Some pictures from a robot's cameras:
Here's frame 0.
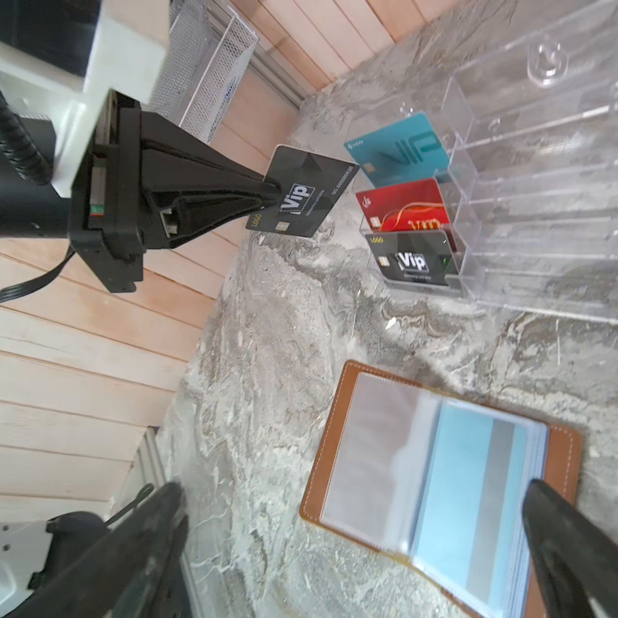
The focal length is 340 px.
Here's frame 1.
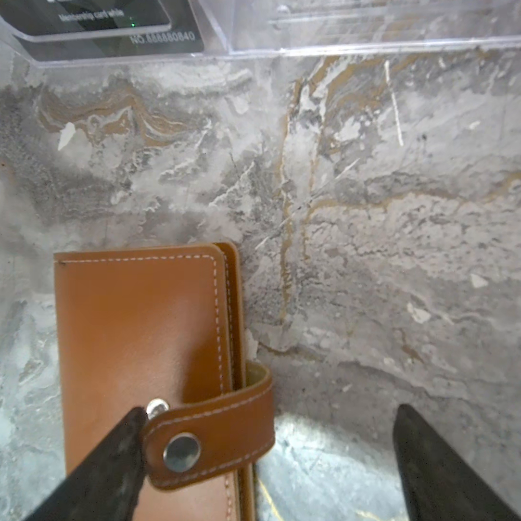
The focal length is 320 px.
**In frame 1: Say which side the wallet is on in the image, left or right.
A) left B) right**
A

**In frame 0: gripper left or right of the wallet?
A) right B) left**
B

